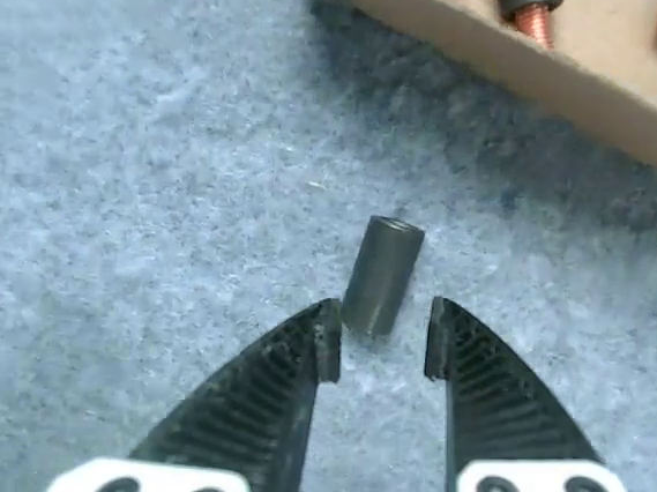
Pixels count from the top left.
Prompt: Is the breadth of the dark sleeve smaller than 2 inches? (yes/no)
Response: yes

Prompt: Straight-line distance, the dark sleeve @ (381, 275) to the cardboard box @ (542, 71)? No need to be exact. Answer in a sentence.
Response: The vector from the dark sleeve to the cardboard box has a length of 3 inches.

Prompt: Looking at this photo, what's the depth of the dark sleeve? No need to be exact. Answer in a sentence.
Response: From the lens, the dark sleeve is about 6 inches away.

